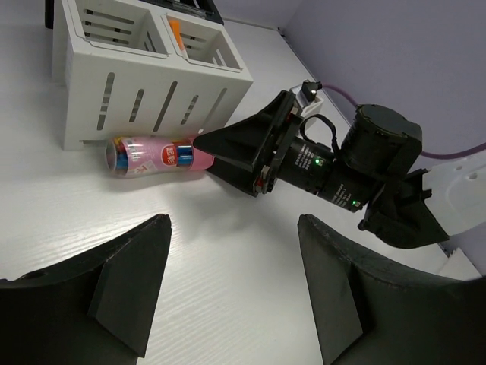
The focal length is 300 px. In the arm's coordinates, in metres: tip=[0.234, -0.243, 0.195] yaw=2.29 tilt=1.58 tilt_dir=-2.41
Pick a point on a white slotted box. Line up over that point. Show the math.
White slotted box: pixel (129, 77)
Spot straight below the gripper: (143, 316)
Offset right in the picture ≈ -0.080 m
Offset up in the picture ≈ 0.173 m
Picture right, in the arm's axes = (cos(yaw), sin(yaw)) = (cos(2.29), sin(2.29)) = (-0.659, 0.752)
Picture up, in the arm's axes = (-sin(yaw), cos(yaw)) = (-0.752, -0.659)
Move = offset right × picture right + offset up × picture up = -0.080 × (-0.659, 0.752) + 0.173 × (-0.752, -0.659) = (-0.077, -0.174) m
Target = tip + move = (0.234, -0.243) + (-0.077, -0.174) = (0.157, -0.417) m
Length of the move = √((-0.077)² + (-0.174)²) = 0.190 m
Lined up before the move (within 0.02 m)? 0.190 ≥ 0.02, so no
